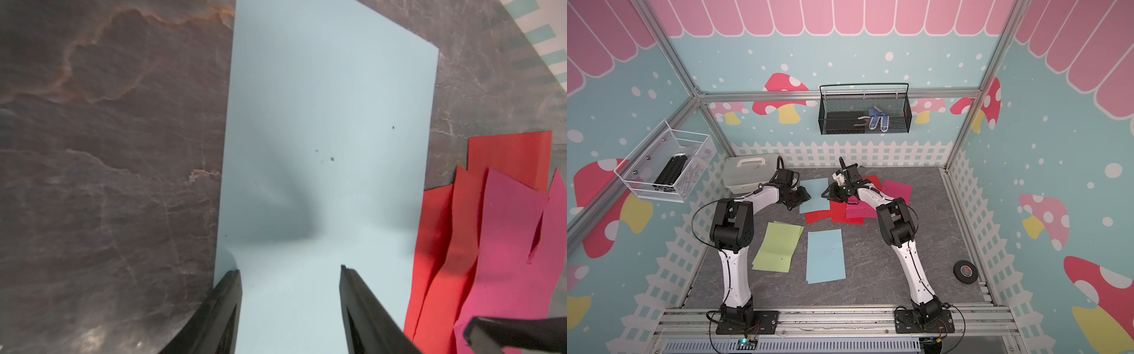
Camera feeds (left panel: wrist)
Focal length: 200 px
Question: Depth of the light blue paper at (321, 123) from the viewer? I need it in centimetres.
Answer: It's about 11 cm away.

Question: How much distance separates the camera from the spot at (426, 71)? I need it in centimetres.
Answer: I'd say 15 cm.

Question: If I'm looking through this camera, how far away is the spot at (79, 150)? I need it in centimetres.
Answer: Estimated at 7 cm.

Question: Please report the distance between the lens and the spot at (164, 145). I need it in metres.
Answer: About 0.08 m.

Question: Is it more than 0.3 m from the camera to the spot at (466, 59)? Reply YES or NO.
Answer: NO

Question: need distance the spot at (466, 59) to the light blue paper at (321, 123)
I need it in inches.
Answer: It comes to 6 in.

